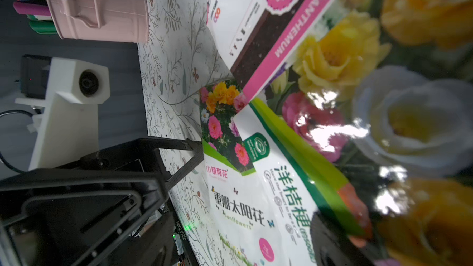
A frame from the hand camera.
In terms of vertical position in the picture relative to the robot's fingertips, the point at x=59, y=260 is further down.
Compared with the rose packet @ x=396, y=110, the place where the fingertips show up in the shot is lower.
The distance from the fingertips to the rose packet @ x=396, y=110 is 8.2 cm.
